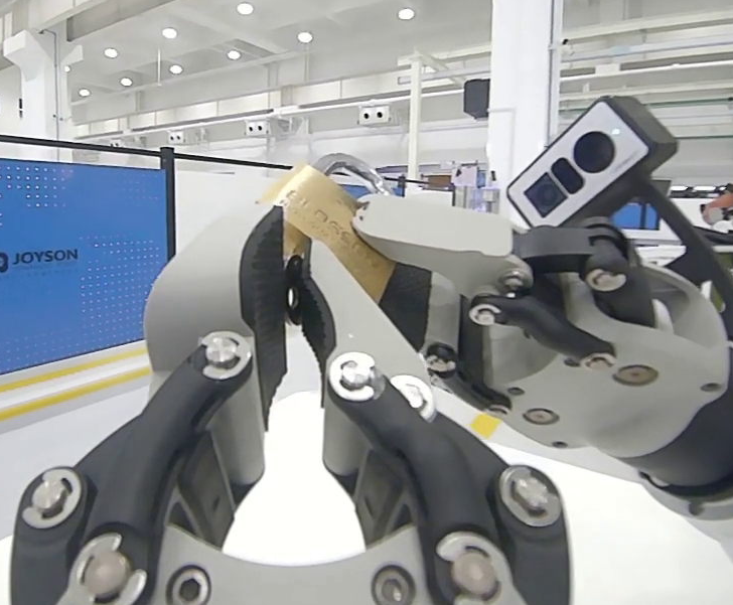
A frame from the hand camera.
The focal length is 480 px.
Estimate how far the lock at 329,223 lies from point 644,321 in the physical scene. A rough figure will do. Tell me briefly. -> Just about 0.1 m.
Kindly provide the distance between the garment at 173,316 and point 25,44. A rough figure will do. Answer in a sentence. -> I don't see any garment in this image.
